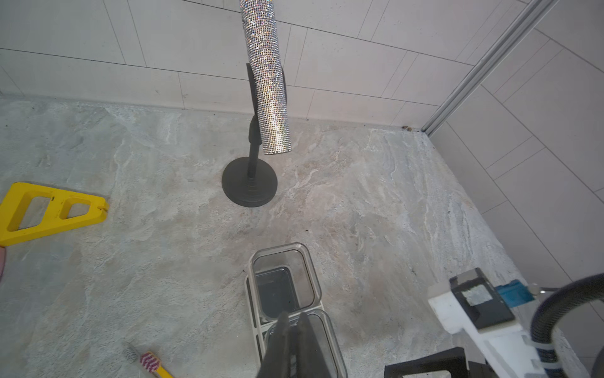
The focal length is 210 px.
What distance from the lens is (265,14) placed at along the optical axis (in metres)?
0.227

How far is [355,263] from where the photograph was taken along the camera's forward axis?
397 millimetres

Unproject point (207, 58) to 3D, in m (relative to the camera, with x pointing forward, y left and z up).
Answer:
(0.444, 0.181, 0.276)

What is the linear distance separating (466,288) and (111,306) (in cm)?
40.3

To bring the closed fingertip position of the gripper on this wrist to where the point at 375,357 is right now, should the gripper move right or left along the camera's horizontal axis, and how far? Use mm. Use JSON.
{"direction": "right", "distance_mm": 127}

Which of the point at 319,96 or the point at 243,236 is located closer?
the point at 243,236

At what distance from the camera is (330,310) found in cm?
34.3

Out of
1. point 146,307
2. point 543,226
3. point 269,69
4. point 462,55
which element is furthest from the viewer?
point 462,55

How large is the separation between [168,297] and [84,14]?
1.517 feet

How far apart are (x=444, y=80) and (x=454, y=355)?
65.6cm

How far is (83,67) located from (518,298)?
0.704 meters

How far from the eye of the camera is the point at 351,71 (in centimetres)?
52.5

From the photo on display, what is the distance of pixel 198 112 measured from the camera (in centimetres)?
50.1

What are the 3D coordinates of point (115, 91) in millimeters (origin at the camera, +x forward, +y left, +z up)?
(458, 387, 218)

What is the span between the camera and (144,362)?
0.847 feet

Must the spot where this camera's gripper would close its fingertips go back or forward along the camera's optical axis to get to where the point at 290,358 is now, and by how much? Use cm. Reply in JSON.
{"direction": "back", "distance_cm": 2.3}

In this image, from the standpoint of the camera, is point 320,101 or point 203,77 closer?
point 203,77

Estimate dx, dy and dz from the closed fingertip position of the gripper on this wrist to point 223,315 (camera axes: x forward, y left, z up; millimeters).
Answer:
(212, 101, -108)

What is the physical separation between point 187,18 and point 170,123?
0.624ft

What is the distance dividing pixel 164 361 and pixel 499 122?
2.793 ft

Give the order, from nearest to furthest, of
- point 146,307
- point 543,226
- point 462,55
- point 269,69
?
1. point 269,69
2. point 146,307
3. point 543,226
4. point 462,55

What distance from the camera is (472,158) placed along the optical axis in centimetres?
61.5

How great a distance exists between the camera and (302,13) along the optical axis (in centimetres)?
41.4

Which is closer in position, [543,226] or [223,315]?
[223,315]

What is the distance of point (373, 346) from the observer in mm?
331

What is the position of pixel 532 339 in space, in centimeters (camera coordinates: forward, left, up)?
(15.1, -17.2, -9.4)

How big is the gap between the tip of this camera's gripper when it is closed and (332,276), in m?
0.297
